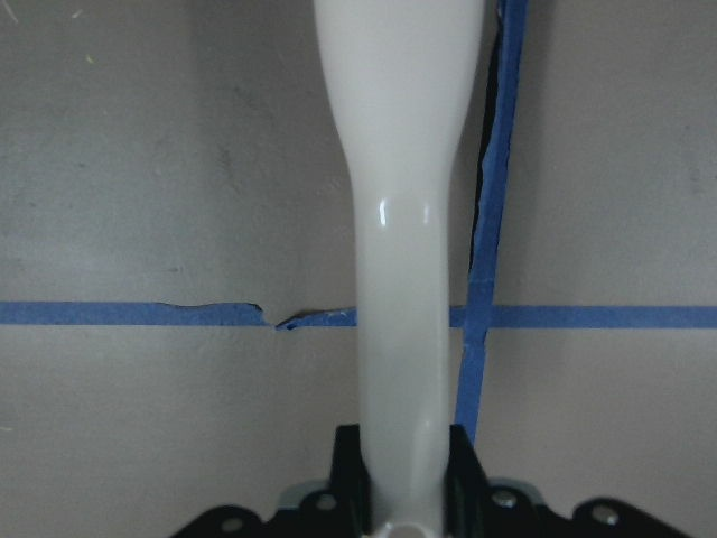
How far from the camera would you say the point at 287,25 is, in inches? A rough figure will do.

6

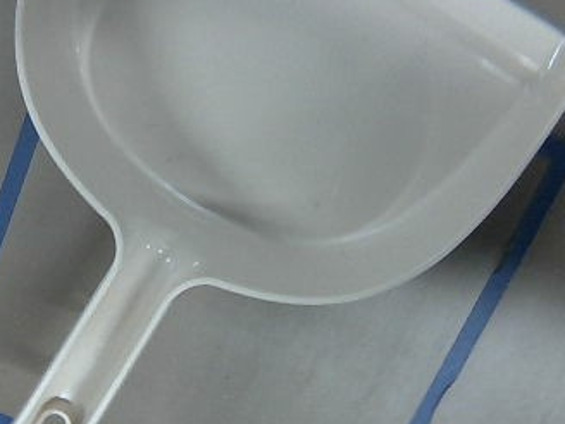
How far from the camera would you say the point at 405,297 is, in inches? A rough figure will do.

16

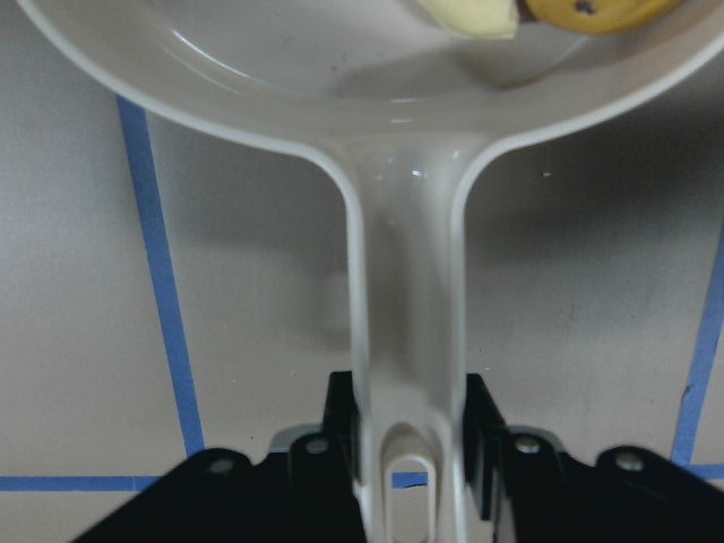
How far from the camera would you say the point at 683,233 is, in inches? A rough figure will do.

9

